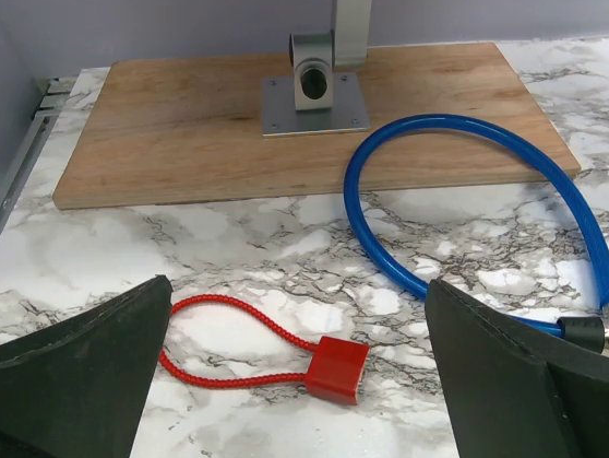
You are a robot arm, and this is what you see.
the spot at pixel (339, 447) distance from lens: 23.4 centimeters
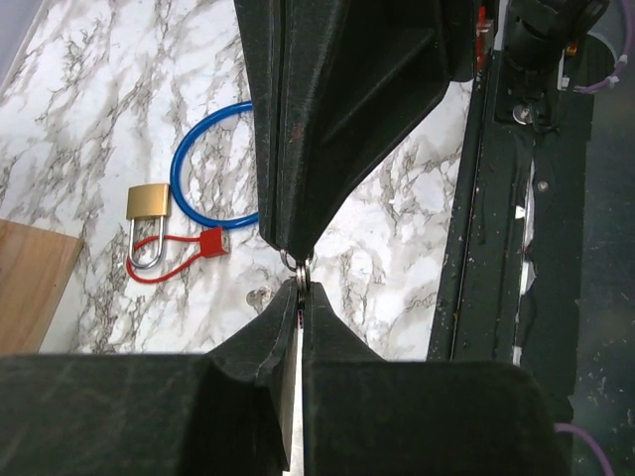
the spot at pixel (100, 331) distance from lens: 48.3 centimeters
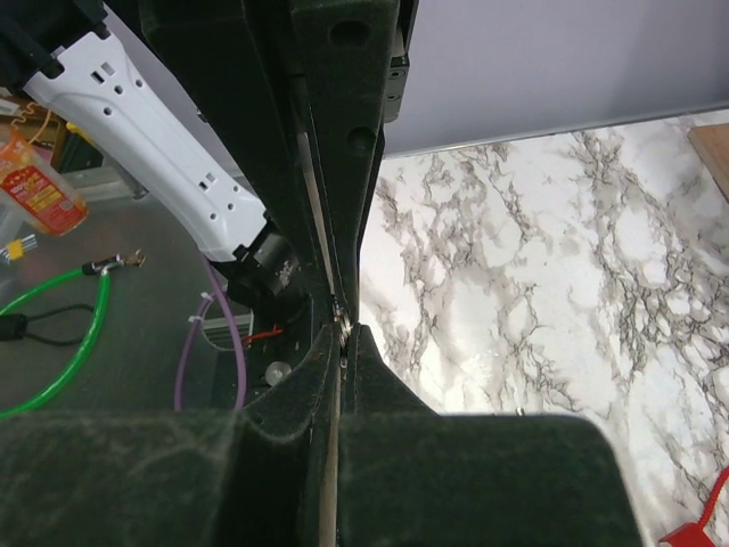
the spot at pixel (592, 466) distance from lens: 3.1 centimeters
